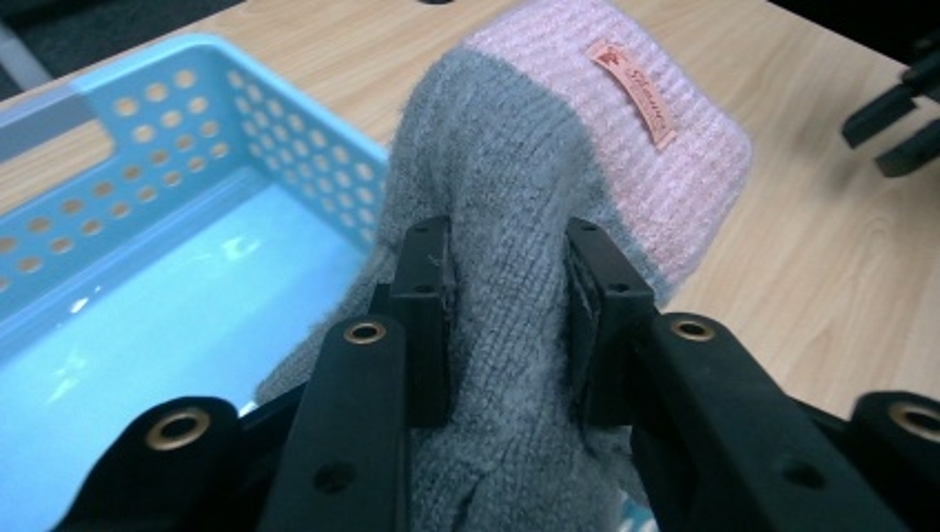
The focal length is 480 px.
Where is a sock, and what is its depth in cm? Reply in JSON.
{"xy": [524, 149], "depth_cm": 9.7}
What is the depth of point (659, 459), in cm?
7.0
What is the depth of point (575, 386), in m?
0.09
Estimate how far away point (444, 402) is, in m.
0.08
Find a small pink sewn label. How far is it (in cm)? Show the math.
Pixel: (606, 54)
Edges: (600, 42), (671, 138)
Size in the image = √((671 - 600)² + (138 - 42)²) = 119 px
Real size ≈ 2.9 cm
Depth = focal length · real size / size in the image = 480 · 2.9 / 119 = 11.7 cm
